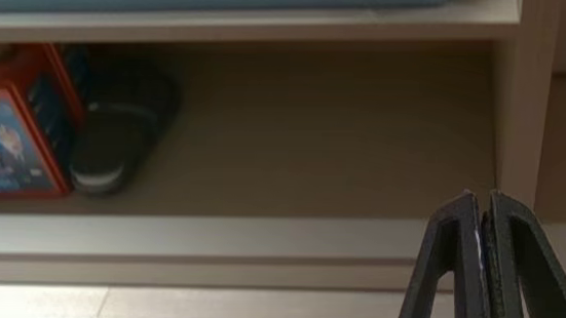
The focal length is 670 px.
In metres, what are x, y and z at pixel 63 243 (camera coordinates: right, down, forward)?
(-0.305, 0.124, 1.030)

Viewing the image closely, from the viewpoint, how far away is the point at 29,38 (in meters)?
0.776

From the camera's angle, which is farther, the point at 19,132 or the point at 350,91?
the point at 350,91

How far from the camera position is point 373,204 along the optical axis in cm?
97.4

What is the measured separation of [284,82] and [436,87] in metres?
0.266

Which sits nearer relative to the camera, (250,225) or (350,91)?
(250,225)

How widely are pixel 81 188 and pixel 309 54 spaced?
46.0cm

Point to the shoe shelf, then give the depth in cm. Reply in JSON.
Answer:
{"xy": [225, 239], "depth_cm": 97.7}

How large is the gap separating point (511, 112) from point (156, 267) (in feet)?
1.815

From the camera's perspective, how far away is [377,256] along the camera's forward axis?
2.967ft

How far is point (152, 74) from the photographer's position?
1192 mm

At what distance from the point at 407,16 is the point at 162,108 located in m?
0.586

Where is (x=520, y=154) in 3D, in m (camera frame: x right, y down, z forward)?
(0.269, -0.008, 0.735)

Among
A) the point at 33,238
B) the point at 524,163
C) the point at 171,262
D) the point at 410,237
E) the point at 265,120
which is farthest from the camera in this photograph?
the point at 265,120

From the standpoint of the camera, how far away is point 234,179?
1.062 metres

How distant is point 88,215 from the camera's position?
3.481 ft

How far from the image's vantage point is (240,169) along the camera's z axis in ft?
3.528

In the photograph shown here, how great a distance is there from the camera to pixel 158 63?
4.283ft
